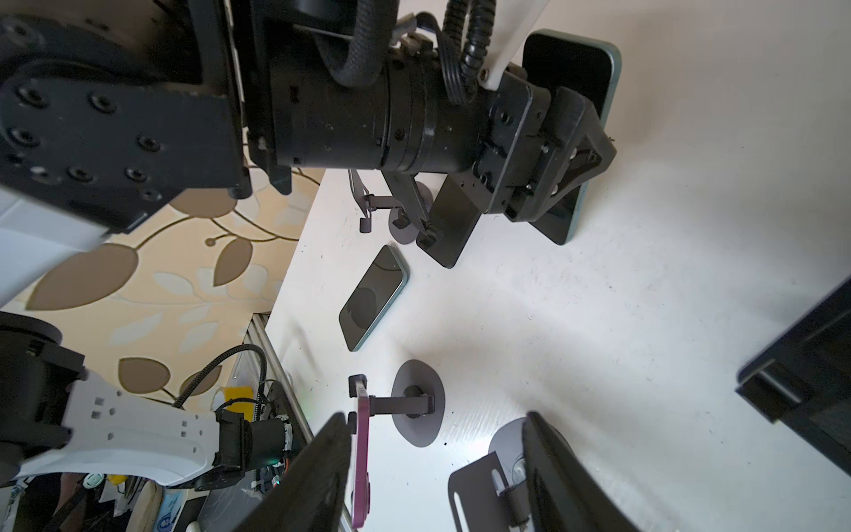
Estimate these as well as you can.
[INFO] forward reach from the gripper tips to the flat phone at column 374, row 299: 29.1 cm
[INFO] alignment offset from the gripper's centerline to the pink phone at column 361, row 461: left: 4.6 cm, down: 10.1 cm
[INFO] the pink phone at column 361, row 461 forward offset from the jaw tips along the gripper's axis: 5.2 cm
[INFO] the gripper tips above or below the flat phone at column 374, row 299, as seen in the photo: below
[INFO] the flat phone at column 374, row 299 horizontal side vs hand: left
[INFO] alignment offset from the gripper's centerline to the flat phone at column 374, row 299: left: 8.4 cm, down: 14.6 cm
